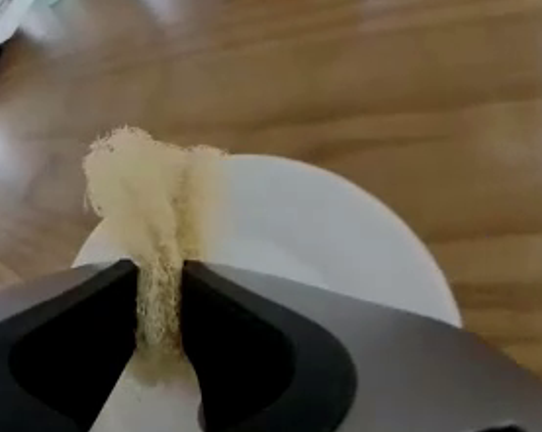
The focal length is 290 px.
> Tell me the distance from the viewpoint to point (x=206, y=92). (Unit: mm)
139 mm
> Tell me the distance from the viewpoint to the pale yellow sponge at (x=143, y=182). (Unit: mm)
105 mm
> Tell me the distance from the viewpoint to point (x=431, y=59). (Unit: mm)
110 mm
> Tell me the distance from the viewpoint to point (x=6, y=243). (Unit: mm)
163 mm
